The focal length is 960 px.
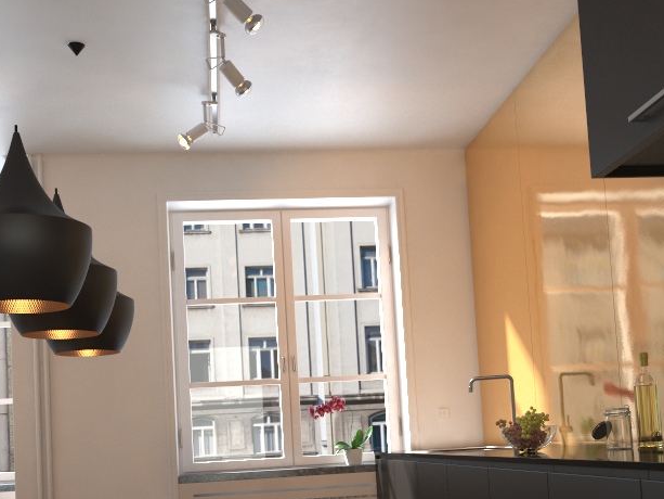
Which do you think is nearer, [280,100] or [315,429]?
[280,100]

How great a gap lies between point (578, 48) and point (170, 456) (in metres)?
3.24

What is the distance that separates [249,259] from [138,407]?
2058 inches

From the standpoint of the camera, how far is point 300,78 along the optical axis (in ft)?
16.2

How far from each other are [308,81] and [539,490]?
2809 millimetres

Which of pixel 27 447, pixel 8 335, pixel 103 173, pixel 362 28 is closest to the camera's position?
pixel 362 28

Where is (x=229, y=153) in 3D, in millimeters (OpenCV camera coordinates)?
(-638, -587, 6084)

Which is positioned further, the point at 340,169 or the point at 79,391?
the point at 340,169

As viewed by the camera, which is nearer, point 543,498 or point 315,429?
point 543,498

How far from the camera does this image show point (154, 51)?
4542 millimetres

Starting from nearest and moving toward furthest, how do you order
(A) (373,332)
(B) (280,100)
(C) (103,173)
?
(B) (280,100) → (C) (103,173) → (A) (373,332)

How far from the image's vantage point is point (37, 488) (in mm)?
5553

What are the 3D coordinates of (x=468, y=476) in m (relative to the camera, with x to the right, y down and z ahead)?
(0.52, 0.87, 3.59)

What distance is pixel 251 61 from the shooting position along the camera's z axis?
470 cm

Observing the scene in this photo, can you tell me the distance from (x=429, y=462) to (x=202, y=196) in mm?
2444

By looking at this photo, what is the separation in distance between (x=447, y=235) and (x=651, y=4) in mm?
3623

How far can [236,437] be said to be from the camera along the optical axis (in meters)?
55.2

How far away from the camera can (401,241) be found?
6097 millimetres

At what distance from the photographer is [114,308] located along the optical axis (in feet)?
13.3

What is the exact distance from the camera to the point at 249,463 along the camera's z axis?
595cm

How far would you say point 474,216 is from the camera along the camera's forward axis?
6048mm

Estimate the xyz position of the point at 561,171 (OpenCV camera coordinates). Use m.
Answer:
(1.08, -0.36, 4.54)

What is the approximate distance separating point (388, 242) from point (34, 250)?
12.7ft
